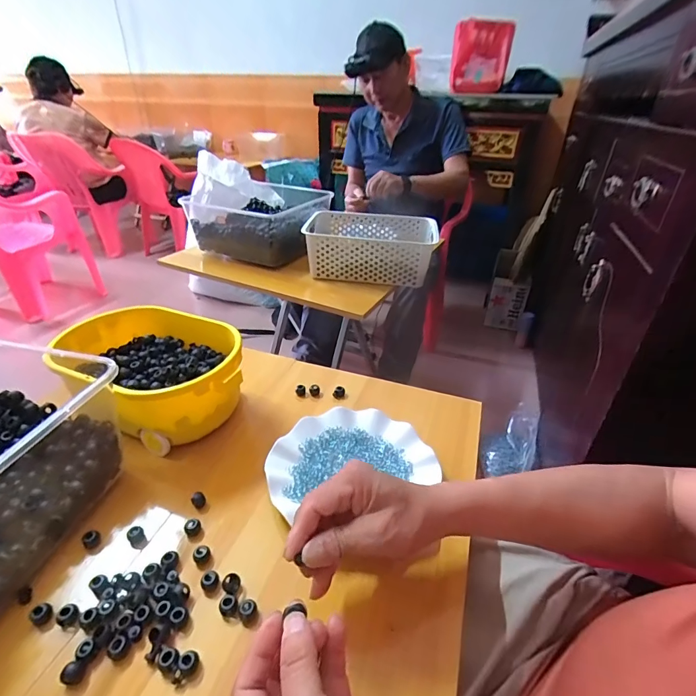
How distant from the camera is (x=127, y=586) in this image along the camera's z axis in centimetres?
34.4

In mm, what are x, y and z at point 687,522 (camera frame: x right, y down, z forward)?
(287, 147, 333)

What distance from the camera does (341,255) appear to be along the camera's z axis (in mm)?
893

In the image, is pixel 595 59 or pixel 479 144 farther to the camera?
pixel 479 144

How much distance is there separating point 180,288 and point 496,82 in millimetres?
1776

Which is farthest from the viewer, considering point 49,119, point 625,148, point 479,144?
point 49,119

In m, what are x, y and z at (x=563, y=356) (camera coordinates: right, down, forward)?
(0.721, 0.028, 1.315)

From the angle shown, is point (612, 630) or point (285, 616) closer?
point (285, 616)

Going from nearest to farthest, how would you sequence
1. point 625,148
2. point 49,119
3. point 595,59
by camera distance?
point 625,148
point 595,59
point 49,119

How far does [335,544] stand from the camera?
0.948ft

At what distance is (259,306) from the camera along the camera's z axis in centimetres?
183.6

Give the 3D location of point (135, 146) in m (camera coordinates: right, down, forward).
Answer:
(-1.180, -1.121, 2.186)

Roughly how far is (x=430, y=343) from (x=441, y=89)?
1561mm

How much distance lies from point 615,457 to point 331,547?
22.44 inches

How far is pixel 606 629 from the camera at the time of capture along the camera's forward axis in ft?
0.959

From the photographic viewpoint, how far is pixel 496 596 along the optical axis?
41.5cm

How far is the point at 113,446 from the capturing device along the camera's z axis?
41.3cm

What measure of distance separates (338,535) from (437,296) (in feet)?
4.536

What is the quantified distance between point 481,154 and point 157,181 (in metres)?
1.827

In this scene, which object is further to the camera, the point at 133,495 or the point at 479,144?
the point at 479,144

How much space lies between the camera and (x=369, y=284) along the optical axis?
930 mm

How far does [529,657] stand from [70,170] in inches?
107.31

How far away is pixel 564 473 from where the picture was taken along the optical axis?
36.2 centimetres
